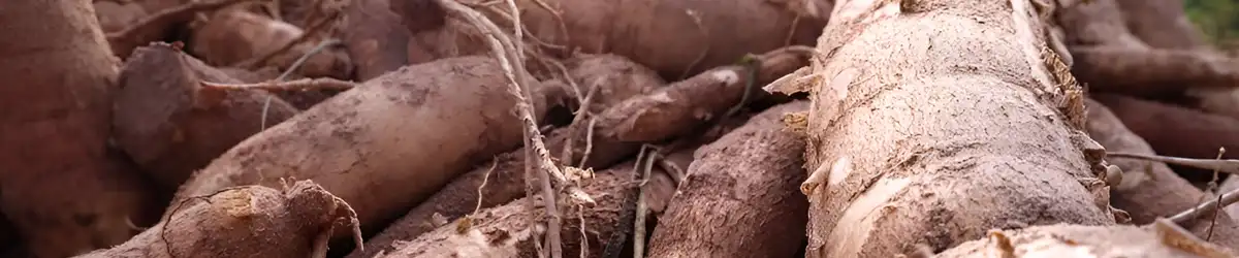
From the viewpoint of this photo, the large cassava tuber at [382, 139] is 81.9 cm away.
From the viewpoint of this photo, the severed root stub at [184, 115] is 85.2 cm away.
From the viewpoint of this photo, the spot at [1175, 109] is 112.7 cm away.
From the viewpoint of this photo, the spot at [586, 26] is 102.6 cm away.
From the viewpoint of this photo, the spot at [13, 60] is 83.3 cm away.
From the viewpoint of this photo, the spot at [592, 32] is 102.8 cm away.
